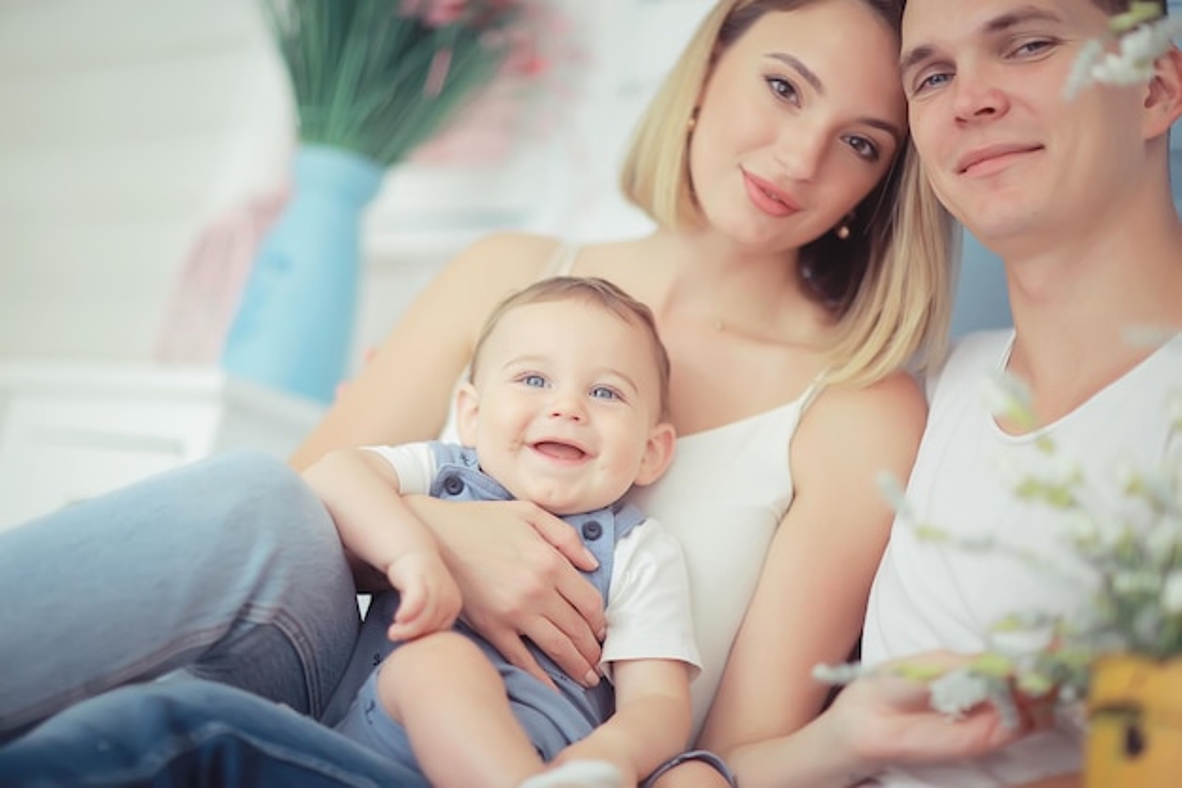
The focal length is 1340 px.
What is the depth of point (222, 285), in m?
2.402
